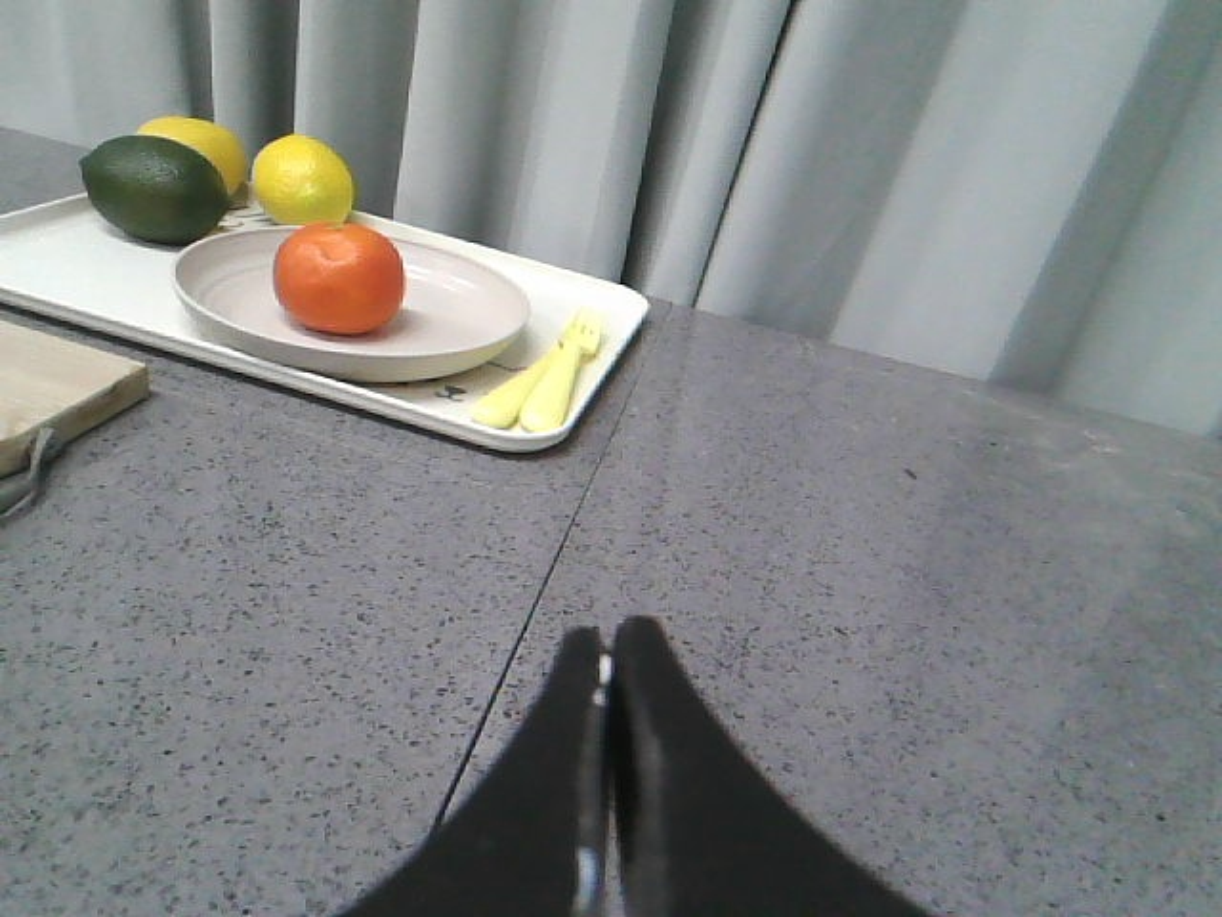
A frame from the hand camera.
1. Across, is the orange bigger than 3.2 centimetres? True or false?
True
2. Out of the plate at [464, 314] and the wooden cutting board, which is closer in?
The wooden cutting board
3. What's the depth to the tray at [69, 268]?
55.2 centimetres
